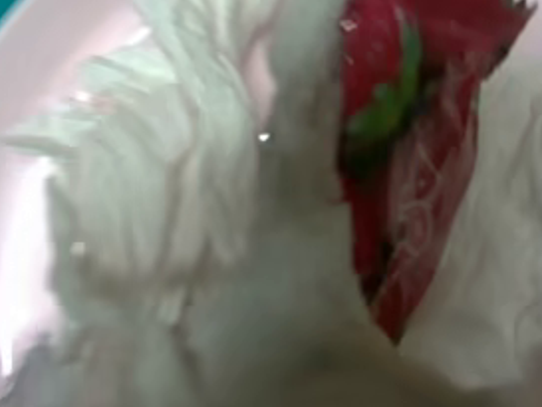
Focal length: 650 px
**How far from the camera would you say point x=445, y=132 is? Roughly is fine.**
The scene depth at point x=445, y=132 is 120 mm.

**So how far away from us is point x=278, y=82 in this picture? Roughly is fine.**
Looking through the camera, point x=278, y=82 is about 130 mm away.

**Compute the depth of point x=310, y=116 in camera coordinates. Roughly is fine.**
Point x=310, y=116 lies at roughly 128 mm from the camera.

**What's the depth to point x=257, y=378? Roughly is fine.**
Point x=257, y=378 sits 126 mm from the camera.

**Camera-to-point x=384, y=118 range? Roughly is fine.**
The depth of point x=384, y=118 is 122 mm.

